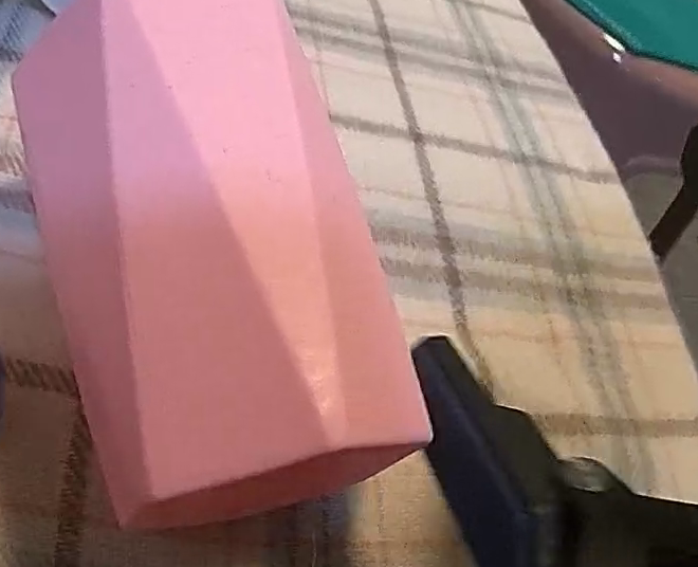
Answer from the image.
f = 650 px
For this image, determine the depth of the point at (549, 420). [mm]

164

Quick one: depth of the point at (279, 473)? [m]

0.088

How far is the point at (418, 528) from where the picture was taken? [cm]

13.5

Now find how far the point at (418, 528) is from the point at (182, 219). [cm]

8.6

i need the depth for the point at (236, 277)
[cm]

9.1

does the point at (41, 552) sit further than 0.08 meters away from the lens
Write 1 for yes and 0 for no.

1

